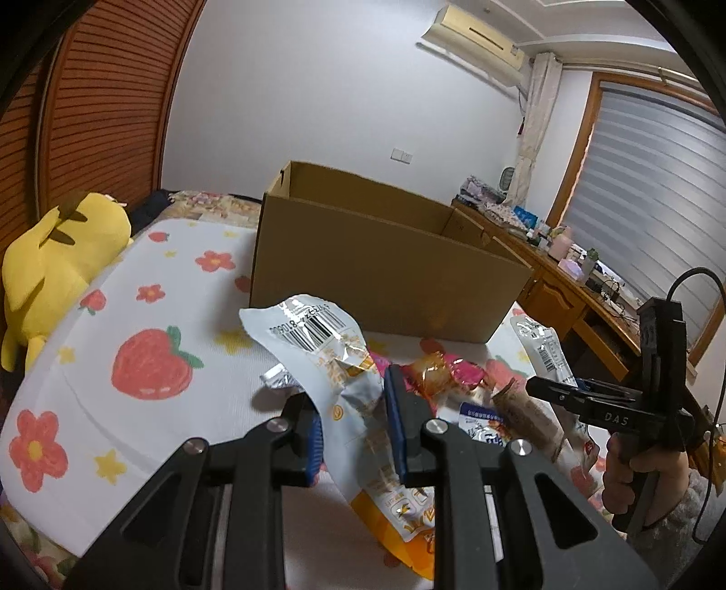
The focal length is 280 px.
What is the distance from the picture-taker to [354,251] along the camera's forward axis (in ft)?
0.782

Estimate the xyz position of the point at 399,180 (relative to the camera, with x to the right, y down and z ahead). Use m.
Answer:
(0.310, -0.980, 2.115)

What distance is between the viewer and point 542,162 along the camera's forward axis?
1.697 metres

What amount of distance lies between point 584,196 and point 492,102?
1.130 m

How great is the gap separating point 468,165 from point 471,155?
0.324 feet

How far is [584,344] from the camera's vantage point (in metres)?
1.182

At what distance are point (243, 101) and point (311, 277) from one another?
2.048 metres

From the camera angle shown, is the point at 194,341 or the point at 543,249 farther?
the point at 543,249

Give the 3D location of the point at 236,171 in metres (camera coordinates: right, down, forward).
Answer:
(-0.947, -0.984, 1.809)

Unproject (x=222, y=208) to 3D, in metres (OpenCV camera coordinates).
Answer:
(-0.626, -0.415, 1.097)

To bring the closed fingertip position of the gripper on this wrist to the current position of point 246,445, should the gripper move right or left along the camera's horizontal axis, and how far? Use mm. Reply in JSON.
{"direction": "left", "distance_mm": 32}

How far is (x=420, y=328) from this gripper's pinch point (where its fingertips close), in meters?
0.194

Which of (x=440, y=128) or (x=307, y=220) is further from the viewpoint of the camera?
(x=440, y=128)

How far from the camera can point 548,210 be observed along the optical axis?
1.694 m

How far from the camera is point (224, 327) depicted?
0.775 ft

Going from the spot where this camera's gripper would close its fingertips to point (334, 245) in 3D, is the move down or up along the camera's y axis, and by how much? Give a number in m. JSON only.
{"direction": "up", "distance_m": 0.081}

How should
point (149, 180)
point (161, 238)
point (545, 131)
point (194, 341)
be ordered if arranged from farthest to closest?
point (545, 131) → point (149, 180) → point (161, 238) → point (194, 341)

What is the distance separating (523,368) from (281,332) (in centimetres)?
34.7

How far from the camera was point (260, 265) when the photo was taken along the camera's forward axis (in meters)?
0.233

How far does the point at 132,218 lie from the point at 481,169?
252.6cm

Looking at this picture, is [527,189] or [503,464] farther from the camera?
[527,189]

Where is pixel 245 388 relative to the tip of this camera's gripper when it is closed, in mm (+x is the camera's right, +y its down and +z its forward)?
(-88, 32, 62)

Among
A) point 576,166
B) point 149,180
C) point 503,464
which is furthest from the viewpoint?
point 576,166

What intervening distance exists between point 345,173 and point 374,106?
5.931 feet

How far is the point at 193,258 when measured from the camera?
0.307 metres

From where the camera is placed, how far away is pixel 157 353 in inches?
7.18

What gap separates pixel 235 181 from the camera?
184.8 cm
